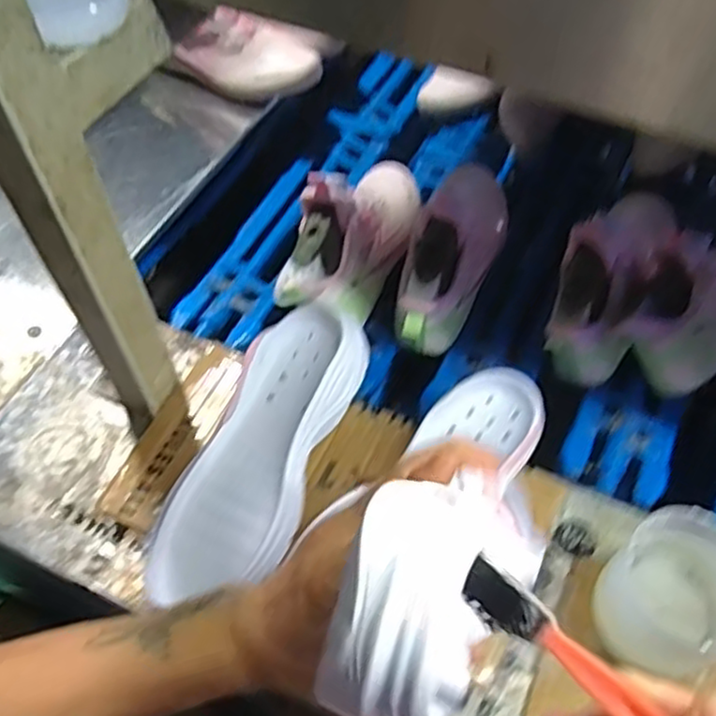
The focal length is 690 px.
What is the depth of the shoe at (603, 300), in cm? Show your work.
Opposite edges: (639, 192), (564, 380)
Actual size parallel to the image plane ≈ 20.2 cm
Size in pixels = √((639 − 564)² + (380 − 192)²) = 202 px
Depth = focal length × actual size / size in pixels = 690 × 20.2 / 202 = 69.0 cm
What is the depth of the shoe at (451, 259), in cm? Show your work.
Opposite edges: (489, 168), (403, 345)
Actual size parallel to the image plane ≈ 19.9 cm
Size in pixels = √((489 − 403)² + (345 − 168)²) = 197 px
Depth = focal length × actual size / size in pixels = 690 × 19.9 / 197 = 69.7 cm
